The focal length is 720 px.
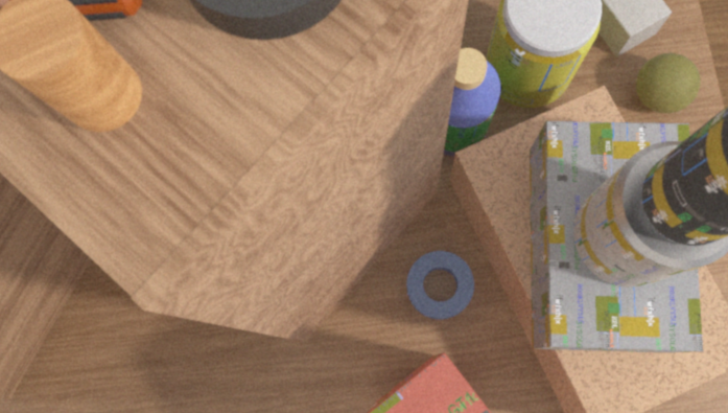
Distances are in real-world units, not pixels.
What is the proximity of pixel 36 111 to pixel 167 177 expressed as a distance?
0.196ft

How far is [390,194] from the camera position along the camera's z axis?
50.7 cm

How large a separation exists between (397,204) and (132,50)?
0.997ft

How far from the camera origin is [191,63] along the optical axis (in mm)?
284

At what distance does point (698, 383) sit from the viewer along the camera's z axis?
1.828 ft

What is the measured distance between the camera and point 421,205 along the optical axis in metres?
0.677

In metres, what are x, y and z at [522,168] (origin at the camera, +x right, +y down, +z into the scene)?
(0.133, -0.032, 0.601)

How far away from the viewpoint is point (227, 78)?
0.282 m

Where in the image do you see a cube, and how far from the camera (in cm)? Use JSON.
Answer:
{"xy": [631, 15], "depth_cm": 67.4}

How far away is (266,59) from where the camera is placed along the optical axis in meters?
0.283

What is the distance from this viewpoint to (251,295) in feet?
1.248

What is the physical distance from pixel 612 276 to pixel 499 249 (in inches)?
5.53

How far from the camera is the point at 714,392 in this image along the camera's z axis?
0.644m

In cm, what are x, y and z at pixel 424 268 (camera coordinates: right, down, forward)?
(5.6, 5.7, 66.4)

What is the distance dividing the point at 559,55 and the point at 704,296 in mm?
226
